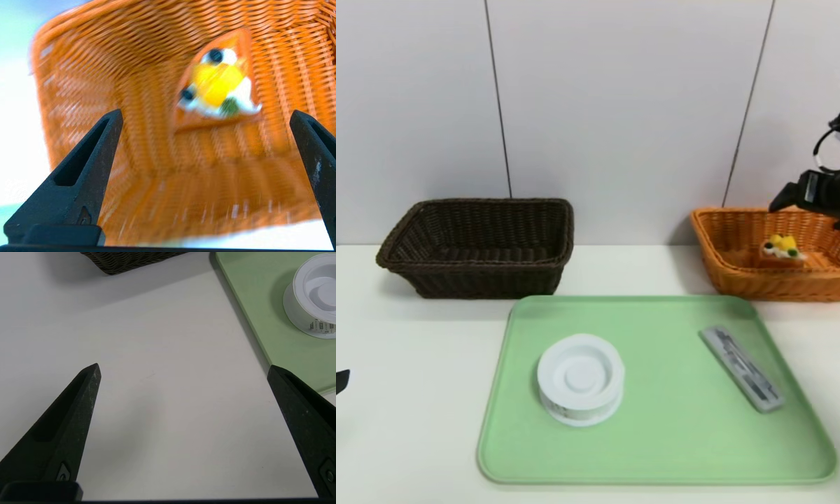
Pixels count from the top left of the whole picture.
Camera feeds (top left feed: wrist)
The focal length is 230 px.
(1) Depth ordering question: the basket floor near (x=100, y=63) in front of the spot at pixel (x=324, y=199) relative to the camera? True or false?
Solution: False.
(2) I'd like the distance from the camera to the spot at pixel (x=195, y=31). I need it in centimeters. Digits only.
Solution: 22.7
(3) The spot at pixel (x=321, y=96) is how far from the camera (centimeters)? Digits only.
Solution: 20.9
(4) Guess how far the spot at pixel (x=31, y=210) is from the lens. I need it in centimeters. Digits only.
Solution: 6.8
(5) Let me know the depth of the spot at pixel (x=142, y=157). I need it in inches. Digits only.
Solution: 10.3
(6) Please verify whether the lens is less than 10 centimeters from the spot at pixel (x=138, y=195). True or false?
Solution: False.
